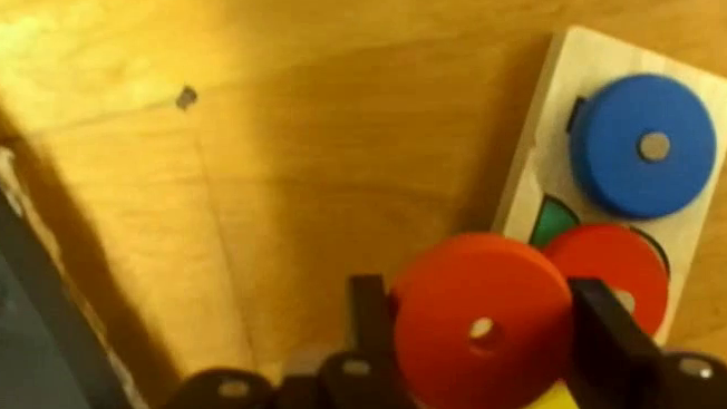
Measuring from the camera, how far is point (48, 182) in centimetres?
21.3

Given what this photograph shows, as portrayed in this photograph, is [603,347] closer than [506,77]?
Yes

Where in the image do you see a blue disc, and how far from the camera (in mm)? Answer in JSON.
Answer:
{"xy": [646, 147], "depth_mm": 210}

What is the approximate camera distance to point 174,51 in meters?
0.216

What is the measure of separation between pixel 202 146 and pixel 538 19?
9.9cm

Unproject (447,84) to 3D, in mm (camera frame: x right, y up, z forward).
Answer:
(23, 33, 228)

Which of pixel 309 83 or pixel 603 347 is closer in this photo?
pixel 603 347

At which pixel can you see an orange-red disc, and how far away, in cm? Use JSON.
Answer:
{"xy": [449, 361], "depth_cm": 16.0}

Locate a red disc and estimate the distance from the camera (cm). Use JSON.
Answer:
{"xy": [610, 257], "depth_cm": 21.1}

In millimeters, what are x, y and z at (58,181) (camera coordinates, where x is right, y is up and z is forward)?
(-81, 6, 213)

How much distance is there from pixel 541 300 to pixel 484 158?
7.7 centimetres

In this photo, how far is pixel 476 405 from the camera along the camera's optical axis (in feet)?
0.531

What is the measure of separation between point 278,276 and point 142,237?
0.125 ft

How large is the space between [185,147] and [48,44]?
4.4cm

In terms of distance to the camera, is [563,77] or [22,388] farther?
[563,77]

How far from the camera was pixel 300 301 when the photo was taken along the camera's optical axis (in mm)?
225

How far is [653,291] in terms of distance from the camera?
0.700 feet

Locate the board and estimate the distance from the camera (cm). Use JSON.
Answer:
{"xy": [711, 94], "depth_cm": 22.4}

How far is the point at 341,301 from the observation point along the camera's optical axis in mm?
227

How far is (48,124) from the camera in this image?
212 millimetres

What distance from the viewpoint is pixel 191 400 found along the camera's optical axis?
115 mm
